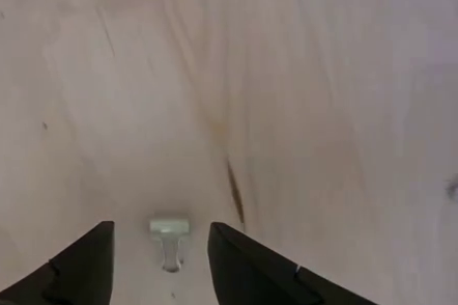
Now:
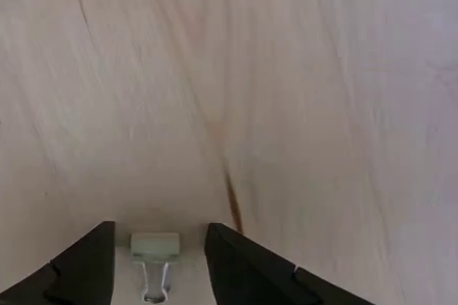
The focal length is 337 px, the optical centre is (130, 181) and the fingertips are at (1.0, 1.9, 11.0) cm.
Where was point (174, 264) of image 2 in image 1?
[186, 240]
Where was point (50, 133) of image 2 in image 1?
[85, 137]
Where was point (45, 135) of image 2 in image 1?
[80, 138]
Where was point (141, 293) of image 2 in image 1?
[159, 263]
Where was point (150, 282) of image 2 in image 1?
[167, 255]
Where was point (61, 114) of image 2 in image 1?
[93, 121]
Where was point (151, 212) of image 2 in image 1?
[165, 199]
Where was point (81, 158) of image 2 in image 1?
[109, 156]
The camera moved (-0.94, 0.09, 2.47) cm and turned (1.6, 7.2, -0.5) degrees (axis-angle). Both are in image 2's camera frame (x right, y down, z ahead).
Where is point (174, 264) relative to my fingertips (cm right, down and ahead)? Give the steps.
Match in image 1: (186, 240)
Lens distortion: small
Corrected for the turn = (186, 240) rotated by (-1.6, -7.2, 0.5) degrees = (143, 249)
Disparity in x = 143 - 174 = -31 px
Pixels from centre = 143 - 130 = 13 px
Depth = (focal length × move right - pixels from centre × move ahead) / disparity = (337 × (-0.94) - 13 × 2.47) / (-31) = (-316.78 - 32.11) / (-31) = -348.89 / (-31) = 11.3 cm
Right of the camera = (x - centre x) × depth / focal length = (174 - 130) × 11.3 / 337 = 1.5 cm
Down from the camera = (y - centre y) × depth / focal length = (264 - 181) × 11.3 / 337 = 2.8 cm
From the fingertips = (right, down, depth) - fingertips = (1.5, 2.8, 11.3) - (1.0, 1.9, 11.0) = (0.5, 0.9, 0.3) cm
Between the fingers? yes
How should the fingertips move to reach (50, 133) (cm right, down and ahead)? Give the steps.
Match in image 1: (85, 137)
Lens distortion: small
Corrected for the turn = (85, 137) rotated by (-1.6, -7.2, 0.5) degrees = (42, 145)
Disparity in y = 145 - 133 = 12 px
Pixels from centre = 145 - 181 = -36 px
Depth = (focal length × move down - pixels from centre × move ahead) / disparity = (337 × 0.09 - (-36) × 2.47) / 12 = (30.33 - (-88.92)) / 12 = 119.25 / 12 = 9.9 cm
Right of the camera = (x - centre x) × depth / focal length = (50 - 130) × 9.9 / 337 = -2.4 cm
Down from the camera = (y - centre y) × depth / focal length = (133 - 181) × 9.9 / 337 = -1.4 cm
From the fingertips = (right, down, depth) - fingertips = (-2.4, -1.4, 9.9) - (1.0, 1.9, 11.0) = (-3.4, -3.3, -1.1) cm
Between the fingers? no
